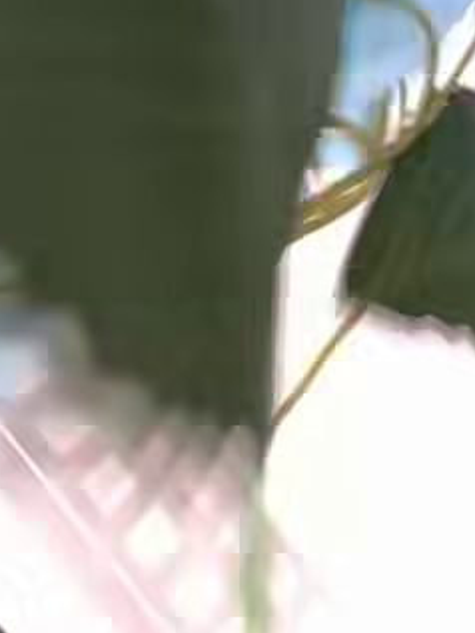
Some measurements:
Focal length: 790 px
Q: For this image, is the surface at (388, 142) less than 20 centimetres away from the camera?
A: No
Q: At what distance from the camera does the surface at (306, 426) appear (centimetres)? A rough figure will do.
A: Around 31 centimetres
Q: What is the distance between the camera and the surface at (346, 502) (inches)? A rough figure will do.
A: Around 12 inches
